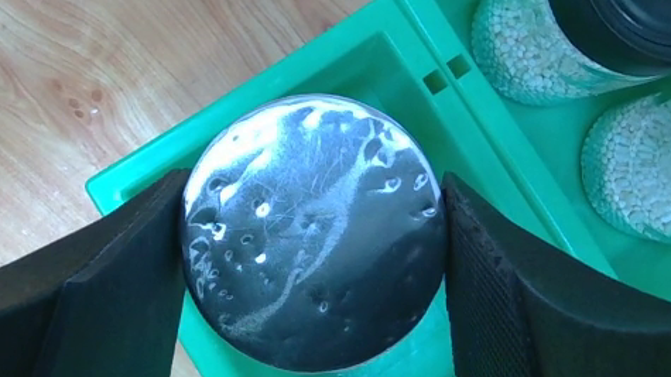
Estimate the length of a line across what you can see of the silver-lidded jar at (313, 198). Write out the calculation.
Real span: about 5.5 cm
Opposite edges: (313, 95), (313, 370)
Apparent span = 370 - 95 = 275 px
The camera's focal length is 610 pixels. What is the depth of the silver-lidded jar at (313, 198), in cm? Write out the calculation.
Distance from the camera = focal length * real span / apparent span = 610 * 5.5 / 275 = 12.2 cm
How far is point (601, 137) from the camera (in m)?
0.269
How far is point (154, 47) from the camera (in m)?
0.281
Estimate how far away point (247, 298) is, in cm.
12.1
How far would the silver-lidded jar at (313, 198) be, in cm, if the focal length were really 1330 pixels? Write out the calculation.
Distance from the camera = focal length * real span / apparent span = 1330 * 5.5 / 275 = 26.6 cm
